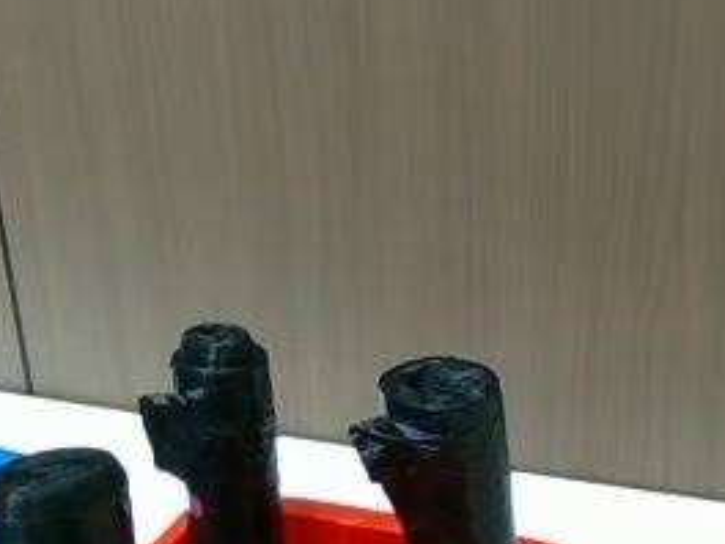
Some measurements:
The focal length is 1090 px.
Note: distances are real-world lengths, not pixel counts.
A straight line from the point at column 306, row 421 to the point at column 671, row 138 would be 0.296 metres long.
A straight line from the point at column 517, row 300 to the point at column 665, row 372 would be 0.094 metres long.
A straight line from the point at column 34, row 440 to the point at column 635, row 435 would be 0.386 metres long.
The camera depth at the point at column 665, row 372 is 0.603 metres.
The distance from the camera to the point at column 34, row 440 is 0.721 metres.
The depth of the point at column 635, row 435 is 0.623 metres.
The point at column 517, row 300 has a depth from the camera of 0.623 metres.
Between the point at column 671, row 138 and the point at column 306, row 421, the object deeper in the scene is the point at column 306, row 421.
